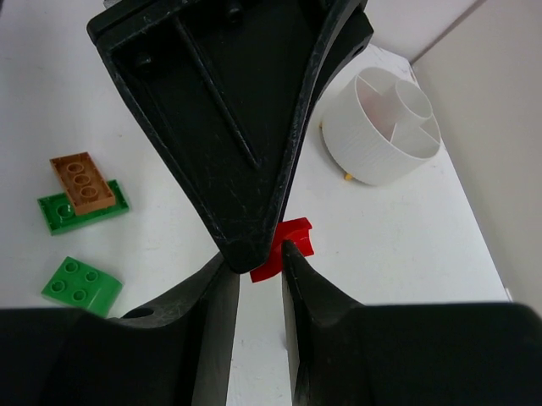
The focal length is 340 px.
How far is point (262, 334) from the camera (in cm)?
32.1
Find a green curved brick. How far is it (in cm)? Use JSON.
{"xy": [78, 285], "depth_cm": 25.1}
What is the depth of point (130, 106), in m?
0.10
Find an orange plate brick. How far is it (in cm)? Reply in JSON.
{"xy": [83, 183], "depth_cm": 28.5}
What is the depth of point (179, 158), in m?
0.11
